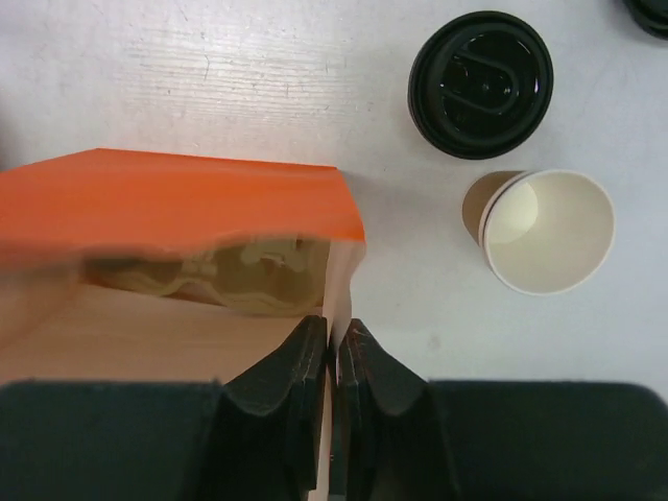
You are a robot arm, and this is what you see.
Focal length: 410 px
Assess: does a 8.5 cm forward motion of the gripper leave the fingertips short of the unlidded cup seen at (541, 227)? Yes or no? yes
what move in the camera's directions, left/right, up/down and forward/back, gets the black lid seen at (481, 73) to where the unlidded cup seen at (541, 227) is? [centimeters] 8.7 to the right, 8.6 down and 10.1 forward
